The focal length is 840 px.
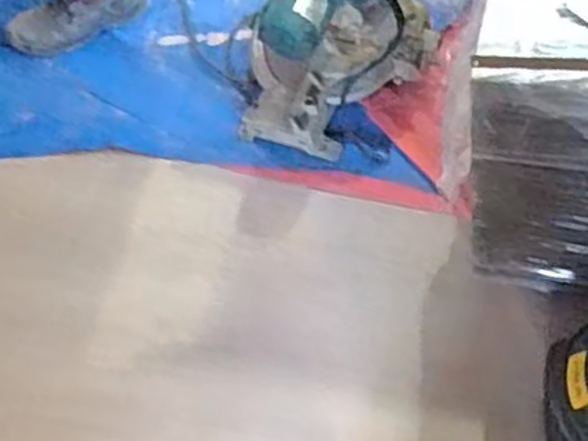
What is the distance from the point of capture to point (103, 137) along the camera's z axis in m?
1.777

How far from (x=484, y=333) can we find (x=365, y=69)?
0.573 m

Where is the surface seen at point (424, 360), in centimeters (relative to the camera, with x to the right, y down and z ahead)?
(23.0, 24.7, 147.8)

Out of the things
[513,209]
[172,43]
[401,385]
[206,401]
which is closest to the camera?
[513,209]

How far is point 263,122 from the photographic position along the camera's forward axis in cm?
164.8

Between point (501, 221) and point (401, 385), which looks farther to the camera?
point (401, 385)

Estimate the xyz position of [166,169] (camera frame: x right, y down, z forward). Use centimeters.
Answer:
(-24.4, -10.1, 169.3)

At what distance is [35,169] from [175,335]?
1.405ft

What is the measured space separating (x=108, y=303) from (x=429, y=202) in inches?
26.20

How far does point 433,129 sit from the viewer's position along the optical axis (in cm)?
161.3

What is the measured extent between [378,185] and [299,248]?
0.195 m

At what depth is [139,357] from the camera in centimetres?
170.2

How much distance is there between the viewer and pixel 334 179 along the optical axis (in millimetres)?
1650

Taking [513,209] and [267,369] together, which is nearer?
[513,209]

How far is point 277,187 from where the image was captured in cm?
166.6

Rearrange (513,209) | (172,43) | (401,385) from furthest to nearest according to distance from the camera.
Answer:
(172,43)
(401,385)
(513,209)

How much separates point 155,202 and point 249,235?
0.651 ft

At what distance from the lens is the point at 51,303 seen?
68.63 inches

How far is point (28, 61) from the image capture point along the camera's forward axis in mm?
1940

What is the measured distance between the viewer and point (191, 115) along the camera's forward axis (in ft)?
5.764

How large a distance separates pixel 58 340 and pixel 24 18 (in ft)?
2.393

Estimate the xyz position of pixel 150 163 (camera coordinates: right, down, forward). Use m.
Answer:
(-0.278, -0.113, 1.711)
